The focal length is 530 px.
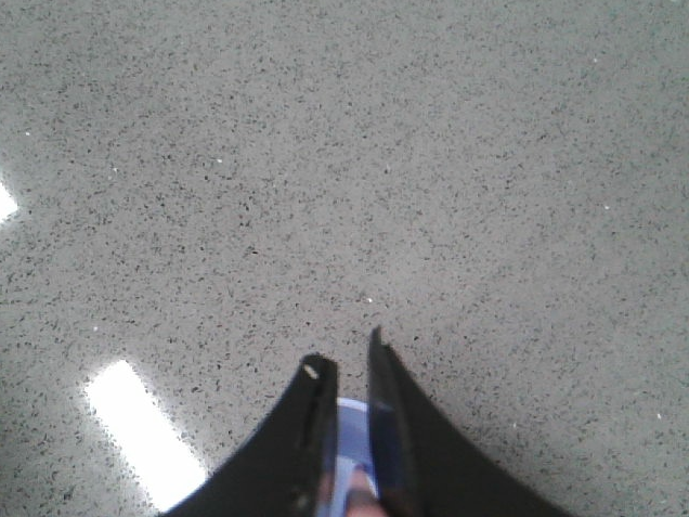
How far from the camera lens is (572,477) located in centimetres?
29.9

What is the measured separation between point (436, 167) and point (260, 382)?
189 mm

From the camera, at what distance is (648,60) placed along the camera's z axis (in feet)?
1.389

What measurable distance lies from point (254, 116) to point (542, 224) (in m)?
0.218

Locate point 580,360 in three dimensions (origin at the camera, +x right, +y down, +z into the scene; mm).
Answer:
(141, 61, 325)

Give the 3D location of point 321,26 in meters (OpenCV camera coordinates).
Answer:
(-0.019, -0.187, 0.428)

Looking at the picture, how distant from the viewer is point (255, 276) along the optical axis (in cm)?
34.0

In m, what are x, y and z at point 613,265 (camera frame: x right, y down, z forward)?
(0.175, 0.004, 0.351)

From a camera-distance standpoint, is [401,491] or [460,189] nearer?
[401,491]

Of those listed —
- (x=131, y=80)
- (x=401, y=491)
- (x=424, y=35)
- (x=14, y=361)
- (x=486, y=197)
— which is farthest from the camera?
(x=424, y=35)

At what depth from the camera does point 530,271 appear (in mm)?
348

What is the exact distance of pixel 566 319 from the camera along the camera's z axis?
0.335 meters

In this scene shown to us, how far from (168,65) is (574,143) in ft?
1.014

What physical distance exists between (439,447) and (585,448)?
26.7 cm

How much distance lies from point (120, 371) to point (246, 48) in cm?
25.8

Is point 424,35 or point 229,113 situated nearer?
point 229,113

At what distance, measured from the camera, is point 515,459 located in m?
0.301

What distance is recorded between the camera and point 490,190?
37.1cm

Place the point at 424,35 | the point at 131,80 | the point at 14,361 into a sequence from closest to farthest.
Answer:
1. the point at 14,361
2. the point at 131,80
3. the point at 424,35

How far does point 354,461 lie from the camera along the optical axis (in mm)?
237

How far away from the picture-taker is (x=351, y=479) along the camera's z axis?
22.8cm

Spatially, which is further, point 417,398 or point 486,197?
point 486,197

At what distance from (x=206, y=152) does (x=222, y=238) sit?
7.0cm
